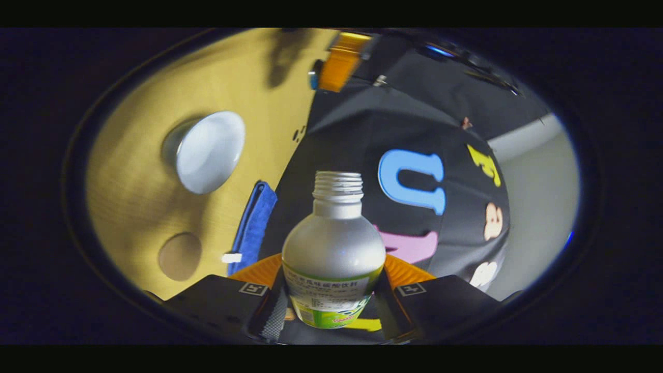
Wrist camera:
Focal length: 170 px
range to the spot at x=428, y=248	51 cm
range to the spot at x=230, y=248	29 cm
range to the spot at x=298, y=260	8 cm
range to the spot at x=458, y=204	53 cm
